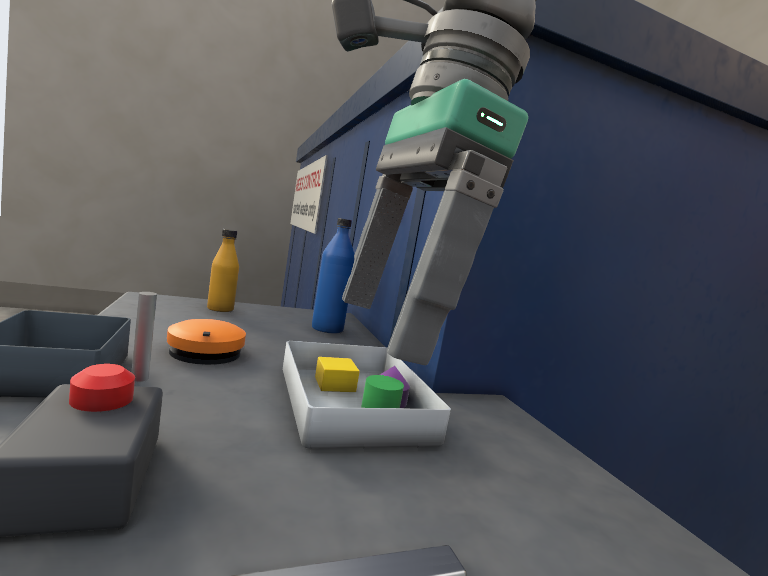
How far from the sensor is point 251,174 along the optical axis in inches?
125.83

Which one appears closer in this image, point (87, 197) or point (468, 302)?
point (468, 302)

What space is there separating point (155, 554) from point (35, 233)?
341.4 centimetres

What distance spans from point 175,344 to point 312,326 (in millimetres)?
355

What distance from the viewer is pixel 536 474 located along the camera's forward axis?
1.617 ft

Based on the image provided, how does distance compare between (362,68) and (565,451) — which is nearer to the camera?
(565,451)

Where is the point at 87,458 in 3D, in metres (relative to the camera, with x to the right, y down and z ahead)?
(-0.210, 0.121, 0.294)

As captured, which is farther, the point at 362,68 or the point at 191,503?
the point at 362,68

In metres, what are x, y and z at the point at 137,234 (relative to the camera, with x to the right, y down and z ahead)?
(-1.800, -0.391, 3.026)

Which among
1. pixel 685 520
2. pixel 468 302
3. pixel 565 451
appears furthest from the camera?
pixel 685 520

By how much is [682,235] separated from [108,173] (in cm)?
333.9

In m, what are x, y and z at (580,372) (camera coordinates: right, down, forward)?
(0.376, 0.162, 0.792)

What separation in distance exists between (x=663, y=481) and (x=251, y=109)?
3.245 meters

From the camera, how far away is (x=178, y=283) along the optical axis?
3.176m

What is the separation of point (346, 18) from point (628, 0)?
2.061ft

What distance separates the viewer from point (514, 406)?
0.697 metres

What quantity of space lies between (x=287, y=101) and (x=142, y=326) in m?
3.174

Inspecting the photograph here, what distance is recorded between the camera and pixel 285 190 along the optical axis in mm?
3298

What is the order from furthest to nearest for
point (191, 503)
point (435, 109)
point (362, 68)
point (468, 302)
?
point (362, 68)
point (468, 302)
point (191, 503)
point (435, 109)

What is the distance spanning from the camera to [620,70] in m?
0.693

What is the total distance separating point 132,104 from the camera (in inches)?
112.89

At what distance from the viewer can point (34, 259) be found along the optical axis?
112.41 inches

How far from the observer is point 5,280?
111.23 inches
